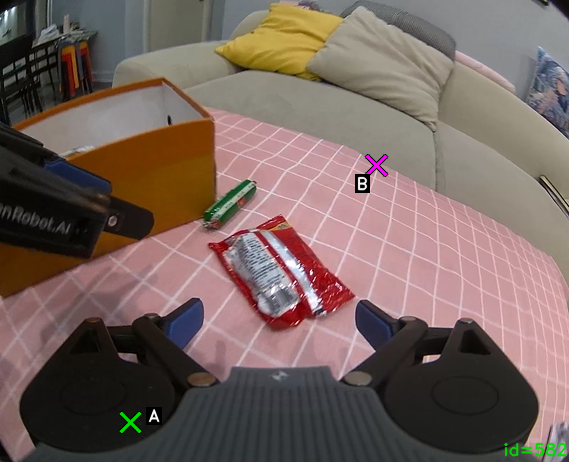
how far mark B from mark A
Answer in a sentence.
From mark B to mark A it is 48.3cm.

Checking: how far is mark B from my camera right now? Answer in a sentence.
Mark B is at a depth of 44.2cm.

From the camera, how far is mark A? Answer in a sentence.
In this image, the depth of mark A is roughly 3.7cm.

